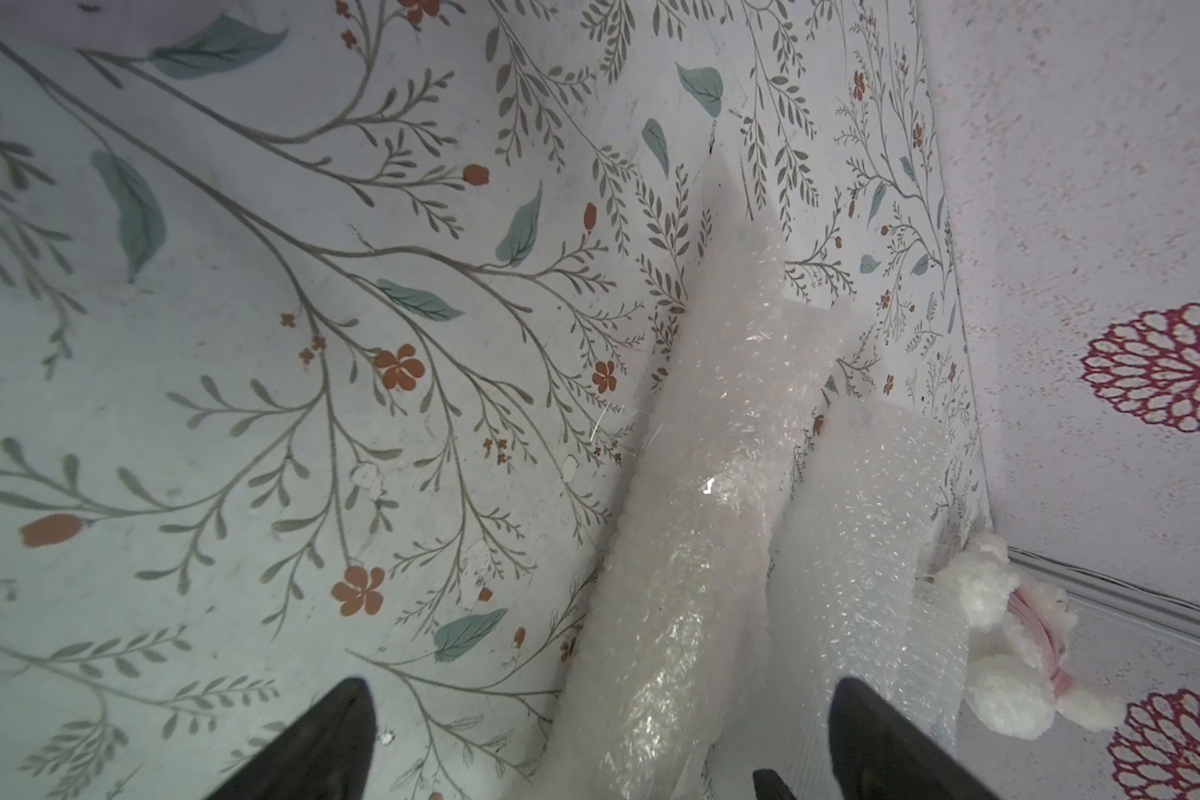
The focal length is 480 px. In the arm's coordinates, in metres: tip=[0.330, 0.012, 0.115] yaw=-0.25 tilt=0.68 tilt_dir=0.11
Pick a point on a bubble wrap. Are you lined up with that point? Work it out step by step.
Bubble wrap: pixel (677, 607)
Spot straight below the gripper: (427, 511)
Offset right in the image ~ 0.080 m
Offset up in the image ~ -0.043 m
Image right, in the arm's axes = (cos(yaw), sin(yaw)) = (cos(-0.25), sin(-0.25)) = (0.969, -0.247)
Image up, in the arm's axes = (-sin(yaw), cos(yaw)) = (0.247, 0.969)
Move = offset right * image right + offset up * image up = 0.080 * (0.969, -0.247) + (-0.043) * (0.247, 0.969) = (0.067, -0.061) m
Goal = tip + move = (0.330, 0.012) + (0.067, -0.061) = (0.397, -0.049) m
Length of the move = sqrt(0.067**2 + (-0.061)**2) = 0.091 m
Lined up (within 0.02 m)? 0.091 >= 0.02, so no
